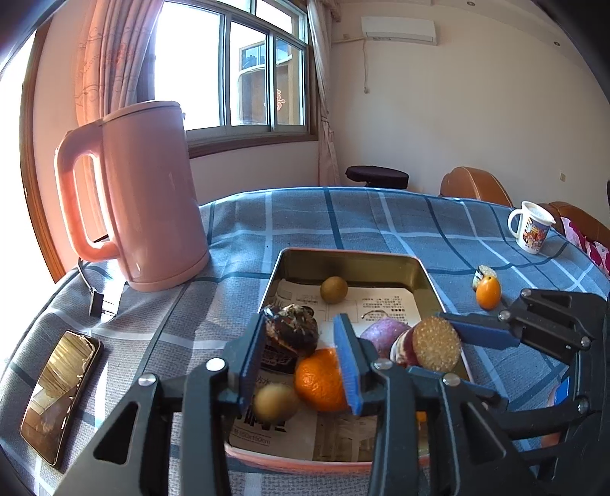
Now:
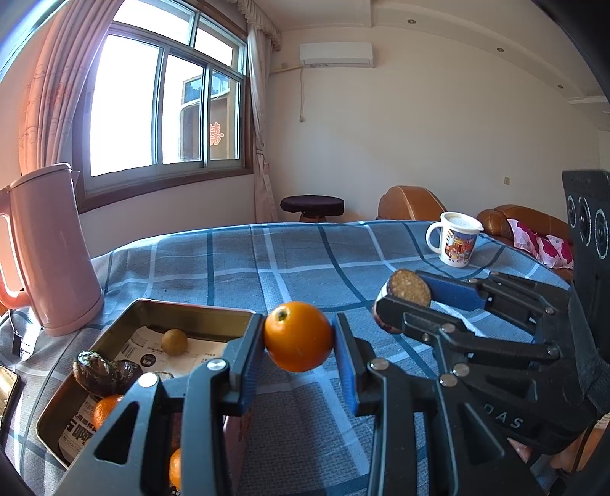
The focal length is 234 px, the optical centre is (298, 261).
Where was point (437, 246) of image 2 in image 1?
[515, 231]
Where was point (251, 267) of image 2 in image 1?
[374, 228]
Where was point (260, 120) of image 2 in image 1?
[326, 88]
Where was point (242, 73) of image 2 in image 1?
[304, 41]
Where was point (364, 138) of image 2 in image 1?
[429, 115]
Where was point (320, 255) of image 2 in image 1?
[429, 223]
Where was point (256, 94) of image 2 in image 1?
[320, 62]
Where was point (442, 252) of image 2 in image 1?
[520, 237]
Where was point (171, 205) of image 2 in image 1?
[240, 166]
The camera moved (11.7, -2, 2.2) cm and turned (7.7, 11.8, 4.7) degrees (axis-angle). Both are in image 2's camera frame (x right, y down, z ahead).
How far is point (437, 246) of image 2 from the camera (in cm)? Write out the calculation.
Same point in image 1: (515, 231)
Lens distortion: too large to triangulate
Depth: about 46.2 cm
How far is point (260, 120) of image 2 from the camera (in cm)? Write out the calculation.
Same point in image 1: (326, 88)
Lens distortion: too large to triangulate
Depth: about 200.8 cm
